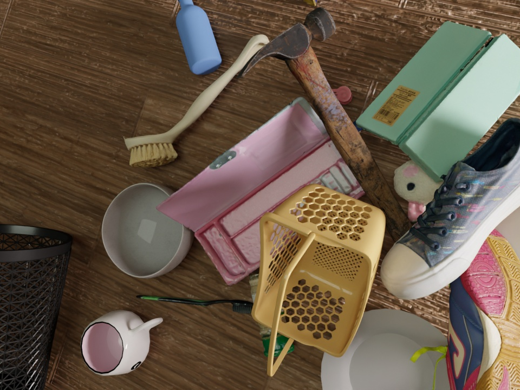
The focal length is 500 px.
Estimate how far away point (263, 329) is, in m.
0.644
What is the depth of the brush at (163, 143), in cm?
72.2
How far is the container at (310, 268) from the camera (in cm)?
55.9
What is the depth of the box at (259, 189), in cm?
64.7
